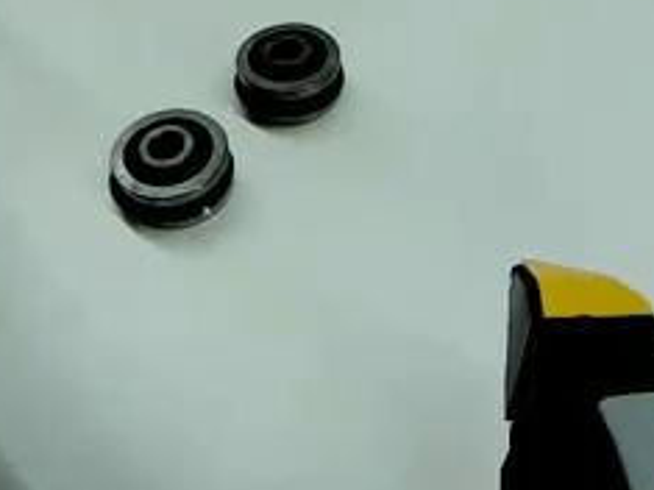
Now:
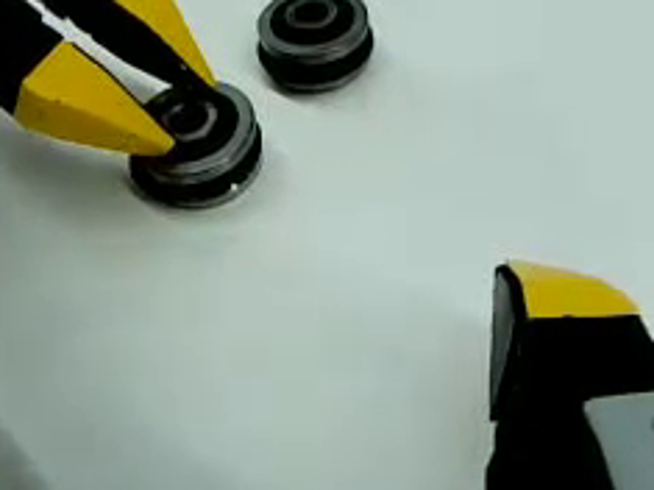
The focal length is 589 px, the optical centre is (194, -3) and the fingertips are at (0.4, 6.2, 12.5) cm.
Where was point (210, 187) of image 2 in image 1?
[183, 210]
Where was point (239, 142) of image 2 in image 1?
[212, 169]
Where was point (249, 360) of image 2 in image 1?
[218, 372]
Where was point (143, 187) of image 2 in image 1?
[120, 206]
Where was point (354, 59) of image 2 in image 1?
[326, 96]
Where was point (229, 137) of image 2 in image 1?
[203, 165]
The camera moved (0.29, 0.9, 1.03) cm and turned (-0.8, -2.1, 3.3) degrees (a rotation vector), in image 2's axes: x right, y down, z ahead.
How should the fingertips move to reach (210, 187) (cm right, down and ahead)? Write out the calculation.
Same point in image 1: (183, 210)
Lens distortion: too large to triangulate
Estimated depth ≈ 17.0 cm
Right of the camera ≈ 0.5 cm
Down from the camera ≈ 5.7 cm
From the fingertips = (right, down, depth) − fingertips = (0.5, 5.7, 17.0) − (0.4, 6.2, 12.5) = (0.1, -0.5, 4.5) cm
If I closed now, would that point be between the fingertips? no
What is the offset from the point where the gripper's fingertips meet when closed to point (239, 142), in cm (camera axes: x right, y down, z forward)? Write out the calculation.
Same point in image 1: (212, 169)
Lens distortion: too large to triangulate
Estimated depth ≈ 17.3 cm
Right of the camera = (x − centre x) × depth ÷ focal length = (239 − 194) × 17.3 ÷ 589 = 1.3 cm
Down from the camera = (y − centre y) × depth ÷ focal length = (142 − (-3)) × 17.3 ÷ 589 = 4.3 cm
From the fingertips = (right, down, depth) − fingertips = (1.3, 4.3, 17.3) − (0.4, 6.2, 12.5) = (0.9, -1.9, 4.8) cm
If I closed now, would that point be between the fingertips? no
